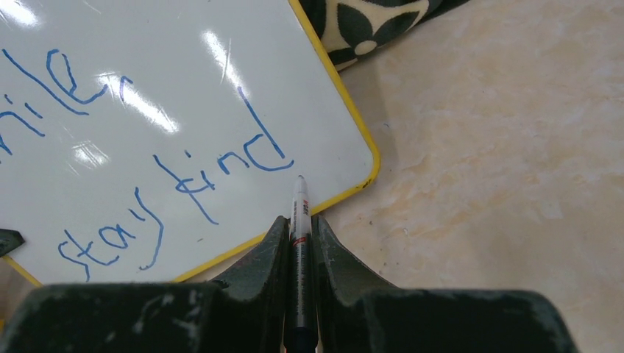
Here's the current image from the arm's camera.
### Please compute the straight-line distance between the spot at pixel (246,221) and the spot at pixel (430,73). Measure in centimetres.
Best guess: 23.2 cm.

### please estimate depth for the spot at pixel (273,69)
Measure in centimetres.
It's about 22.7 cm away.

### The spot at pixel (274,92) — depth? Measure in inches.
The spot at pixel (274,92) sits about 9.2 in away.

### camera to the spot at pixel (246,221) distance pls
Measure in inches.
The camera is 11.0 in from the spot at pixel (246,221).

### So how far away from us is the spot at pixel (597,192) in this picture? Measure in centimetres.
The depth is 23.1 cm.

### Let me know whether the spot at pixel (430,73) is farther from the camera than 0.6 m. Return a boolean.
false

